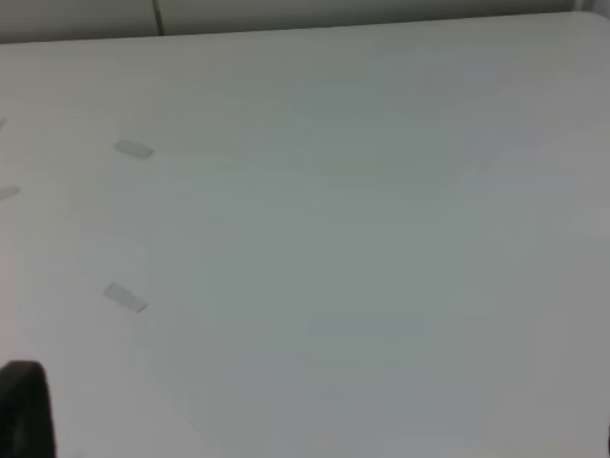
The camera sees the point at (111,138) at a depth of 609 mm.
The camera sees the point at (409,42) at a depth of 702 mm.
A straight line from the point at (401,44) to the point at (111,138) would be 287 mm long.
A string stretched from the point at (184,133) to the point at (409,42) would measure 243 mm.
